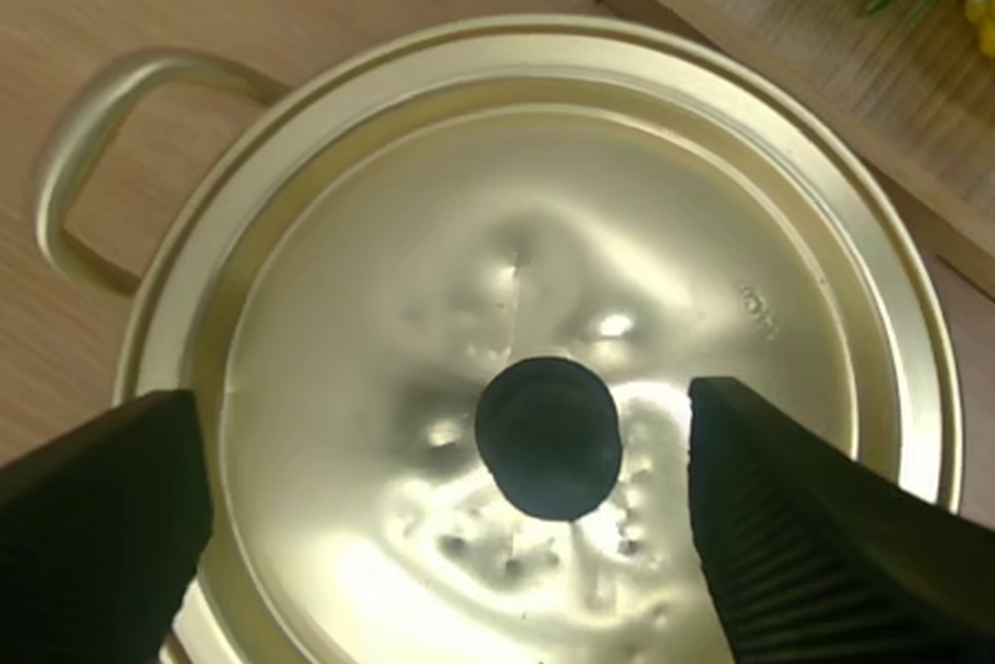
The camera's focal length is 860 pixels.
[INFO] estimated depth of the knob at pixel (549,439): 14.3 centimeters.
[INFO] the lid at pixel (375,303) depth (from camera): 17.2 centimeters.
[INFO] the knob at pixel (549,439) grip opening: 2.4 centimeters.
